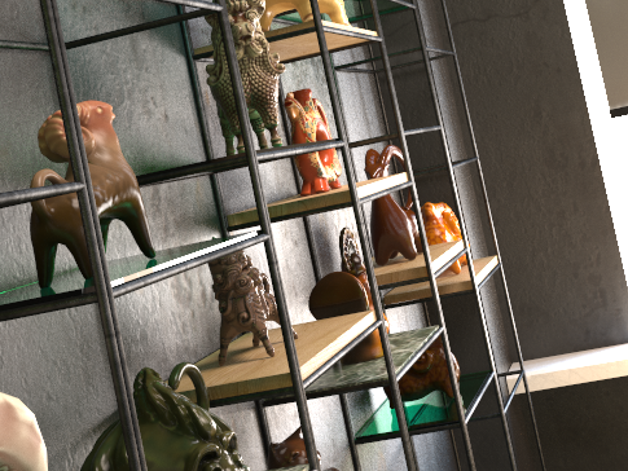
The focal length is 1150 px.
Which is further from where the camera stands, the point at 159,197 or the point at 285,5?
the point at 285,5

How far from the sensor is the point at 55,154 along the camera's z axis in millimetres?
1510

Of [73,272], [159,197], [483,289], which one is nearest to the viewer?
[73,272]

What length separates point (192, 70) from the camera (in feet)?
7.22

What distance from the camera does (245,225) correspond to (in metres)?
2.22

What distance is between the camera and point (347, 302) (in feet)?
7.60

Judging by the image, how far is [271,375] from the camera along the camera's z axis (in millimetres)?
1710

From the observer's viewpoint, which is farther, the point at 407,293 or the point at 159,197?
the point at 407,293

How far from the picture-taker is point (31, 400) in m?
1.54

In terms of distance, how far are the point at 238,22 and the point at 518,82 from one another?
2.15 m

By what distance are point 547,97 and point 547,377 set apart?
914 mm

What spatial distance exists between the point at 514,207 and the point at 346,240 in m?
1.54

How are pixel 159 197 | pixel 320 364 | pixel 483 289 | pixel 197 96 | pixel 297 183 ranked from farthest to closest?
pixel 483 289 → pixel 297 183 → pixel 197 96 → pixel 159 197 → pixel 320 364

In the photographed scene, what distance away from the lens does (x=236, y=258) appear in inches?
73.5

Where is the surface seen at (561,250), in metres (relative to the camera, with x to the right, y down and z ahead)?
(0.83, 0.05, 3.85)

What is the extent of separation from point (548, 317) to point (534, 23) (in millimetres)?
993

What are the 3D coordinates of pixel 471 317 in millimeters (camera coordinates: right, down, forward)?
(500, 258, 3662)

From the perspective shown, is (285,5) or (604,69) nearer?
(285,5)

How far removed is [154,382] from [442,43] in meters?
2.70

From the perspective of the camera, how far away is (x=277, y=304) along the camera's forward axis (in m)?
1.67

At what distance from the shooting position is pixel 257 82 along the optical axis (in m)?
1.88

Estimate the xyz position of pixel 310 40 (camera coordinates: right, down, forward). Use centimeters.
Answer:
(-1, -40, 236)

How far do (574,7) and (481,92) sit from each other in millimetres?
515
